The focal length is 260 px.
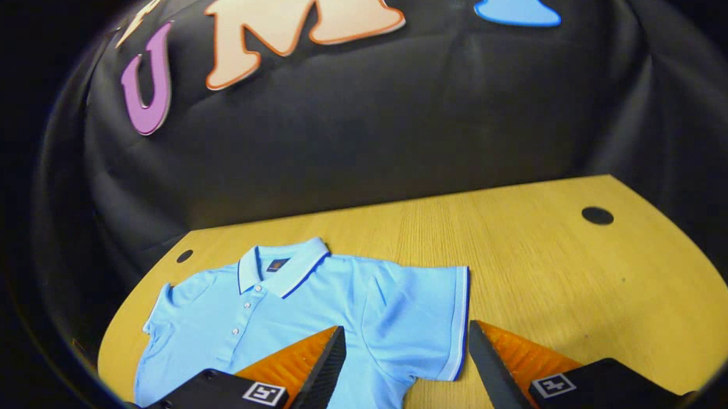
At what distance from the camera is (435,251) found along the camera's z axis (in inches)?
12.10

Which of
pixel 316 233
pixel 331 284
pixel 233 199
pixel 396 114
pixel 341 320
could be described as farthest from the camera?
pixel 233 199

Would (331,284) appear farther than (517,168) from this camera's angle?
No

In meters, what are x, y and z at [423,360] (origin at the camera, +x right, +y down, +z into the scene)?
(0.044, 0.150, 0.169)

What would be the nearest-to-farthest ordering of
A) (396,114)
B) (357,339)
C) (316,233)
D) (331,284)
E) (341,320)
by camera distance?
(357,339), (341,320), (331,284), (396,114), (316,233)

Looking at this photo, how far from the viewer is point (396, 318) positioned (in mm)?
223

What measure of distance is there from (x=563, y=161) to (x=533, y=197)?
5.18 inches

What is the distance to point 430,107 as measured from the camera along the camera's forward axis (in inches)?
14.45

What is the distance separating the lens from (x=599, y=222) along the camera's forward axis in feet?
0.80

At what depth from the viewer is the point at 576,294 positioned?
169 millimetres

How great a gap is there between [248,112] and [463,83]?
1.234 ft

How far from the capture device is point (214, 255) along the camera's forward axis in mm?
453

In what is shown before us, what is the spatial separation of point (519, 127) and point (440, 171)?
0.569ft

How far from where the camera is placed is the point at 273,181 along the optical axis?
1.557 ft

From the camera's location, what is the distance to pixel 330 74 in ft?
1.17

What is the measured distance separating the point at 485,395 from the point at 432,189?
1.260ft

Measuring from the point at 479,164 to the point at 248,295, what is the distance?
44.8 centimetres

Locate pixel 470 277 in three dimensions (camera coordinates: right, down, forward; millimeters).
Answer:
(116, 92, 247)

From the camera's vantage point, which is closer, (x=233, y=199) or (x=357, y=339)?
(x=357, y=339)

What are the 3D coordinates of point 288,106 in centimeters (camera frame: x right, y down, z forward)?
(-13.6, -19.0, 39.1)

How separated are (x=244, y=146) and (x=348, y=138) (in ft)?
0.68

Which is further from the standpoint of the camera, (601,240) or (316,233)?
(316,233)

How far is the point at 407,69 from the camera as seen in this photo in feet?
1.11
